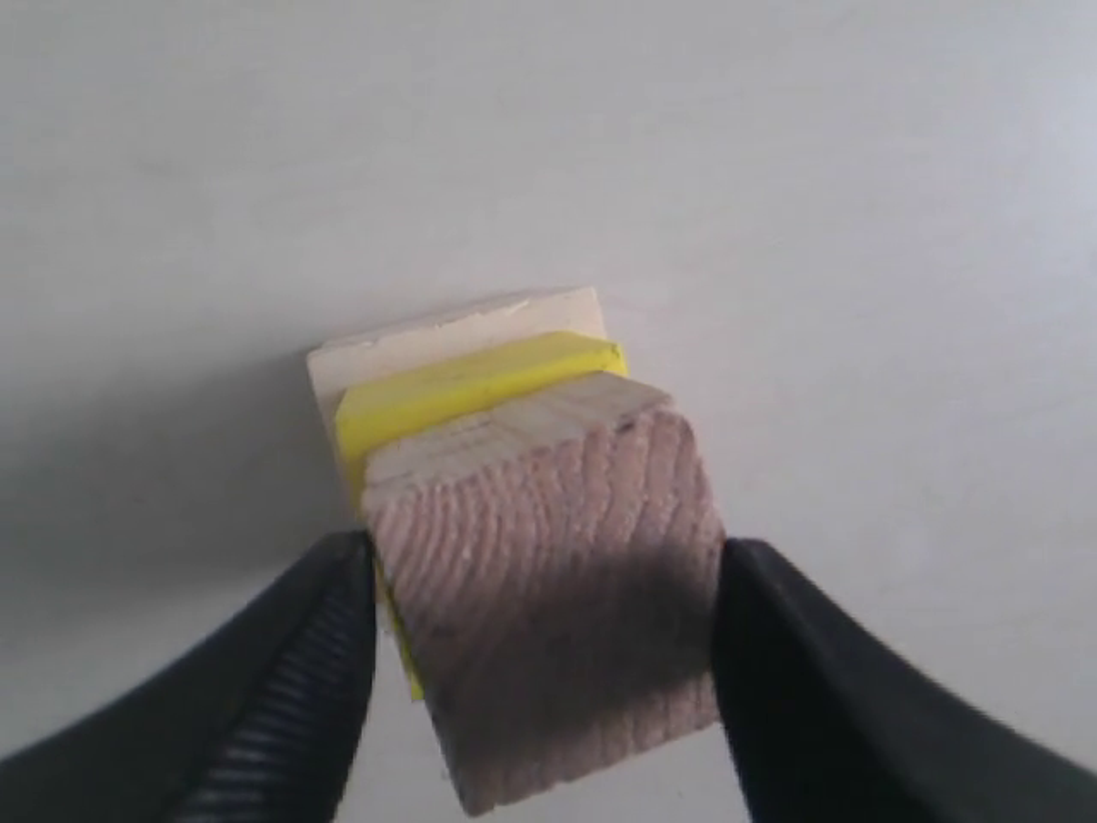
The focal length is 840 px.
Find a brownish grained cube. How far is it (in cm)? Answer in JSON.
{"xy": [545, 527], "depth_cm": 11.9}
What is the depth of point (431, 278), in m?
0.297
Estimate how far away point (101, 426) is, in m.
0.285
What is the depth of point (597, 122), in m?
0.300
